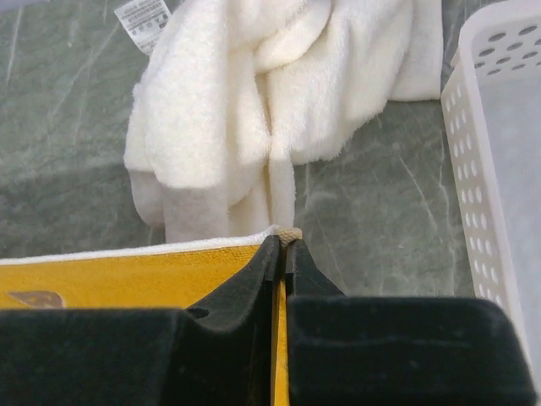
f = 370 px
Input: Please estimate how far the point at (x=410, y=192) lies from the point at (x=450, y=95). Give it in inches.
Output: They're about 2.7 in apart.
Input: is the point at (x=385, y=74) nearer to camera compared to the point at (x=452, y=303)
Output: no
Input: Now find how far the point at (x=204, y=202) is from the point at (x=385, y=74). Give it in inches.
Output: I get 5.7 in.
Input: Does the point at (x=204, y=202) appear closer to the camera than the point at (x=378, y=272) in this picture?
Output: yes
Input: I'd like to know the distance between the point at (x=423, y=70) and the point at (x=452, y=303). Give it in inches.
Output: Roughly 9.8 in in a straight line.
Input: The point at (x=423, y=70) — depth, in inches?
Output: Somewhere near 9.6 in.
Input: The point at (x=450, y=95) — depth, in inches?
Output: The point at (x=450, y=95) sits about 8.6 in away.
